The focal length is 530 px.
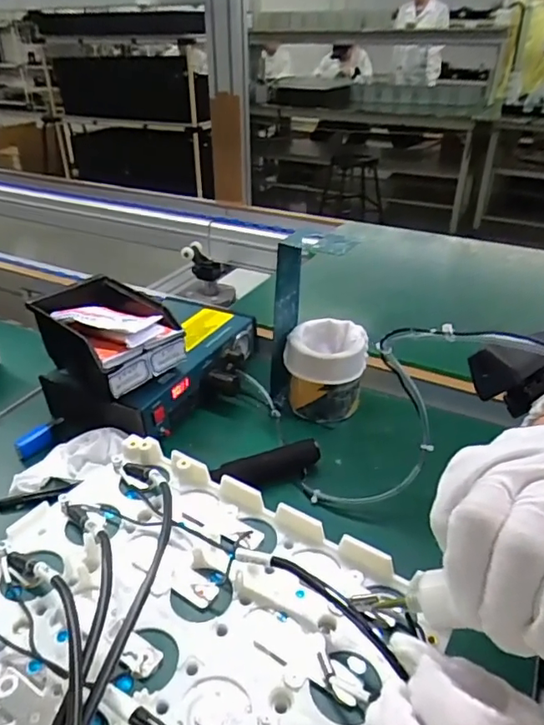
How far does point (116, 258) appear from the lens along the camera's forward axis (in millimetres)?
1470

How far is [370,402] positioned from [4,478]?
0.423 meters

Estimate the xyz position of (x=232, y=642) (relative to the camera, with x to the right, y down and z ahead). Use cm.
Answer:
(-2.0, 13.8, 26.1)

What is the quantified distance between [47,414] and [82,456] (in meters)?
0.124

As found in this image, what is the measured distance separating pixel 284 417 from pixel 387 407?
0.129m

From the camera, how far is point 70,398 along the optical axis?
0.614 m

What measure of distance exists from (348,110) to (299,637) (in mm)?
2775

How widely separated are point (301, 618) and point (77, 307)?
44.9 centimetres

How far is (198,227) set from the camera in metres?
1.219

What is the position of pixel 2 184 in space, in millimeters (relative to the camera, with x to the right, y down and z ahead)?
(-749, -494, 1474)

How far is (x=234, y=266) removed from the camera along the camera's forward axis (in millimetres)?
1227

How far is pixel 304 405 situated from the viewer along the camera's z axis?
0.628 meters

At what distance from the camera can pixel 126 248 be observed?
1.409 m

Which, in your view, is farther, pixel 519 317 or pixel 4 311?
pixel 519 317

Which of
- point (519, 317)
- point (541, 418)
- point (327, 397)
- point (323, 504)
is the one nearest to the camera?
point (541, 418)

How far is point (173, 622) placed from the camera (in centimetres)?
26.9

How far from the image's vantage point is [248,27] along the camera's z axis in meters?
2.471

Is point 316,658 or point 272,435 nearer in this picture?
point 316,658

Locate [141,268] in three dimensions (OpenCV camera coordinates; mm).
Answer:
(-356, -256, 1450)

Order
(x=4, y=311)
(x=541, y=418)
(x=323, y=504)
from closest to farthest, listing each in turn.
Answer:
(x=541, y=418) < (x=323, y=504) < (x=4, y=311)

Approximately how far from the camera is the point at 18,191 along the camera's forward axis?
1.447m

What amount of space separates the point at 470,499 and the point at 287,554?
135 mm

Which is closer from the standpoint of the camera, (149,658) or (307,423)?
(149,658)
